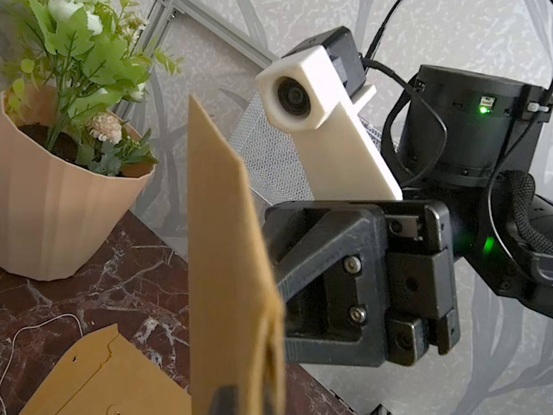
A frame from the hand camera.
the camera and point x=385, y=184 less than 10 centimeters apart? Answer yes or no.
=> no
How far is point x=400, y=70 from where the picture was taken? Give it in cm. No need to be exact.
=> That's 67 centimeters.
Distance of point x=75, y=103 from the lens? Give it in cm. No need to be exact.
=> About 48 centimeters from the camera.
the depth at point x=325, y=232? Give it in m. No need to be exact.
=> Point x=325, y=232 sits about 0.19 meters away.
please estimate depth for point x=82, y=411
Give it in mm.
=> 431 millimeters, roughly.
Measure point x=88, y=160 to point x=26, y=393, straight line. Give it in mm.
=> Straight line: 261 millimeters.
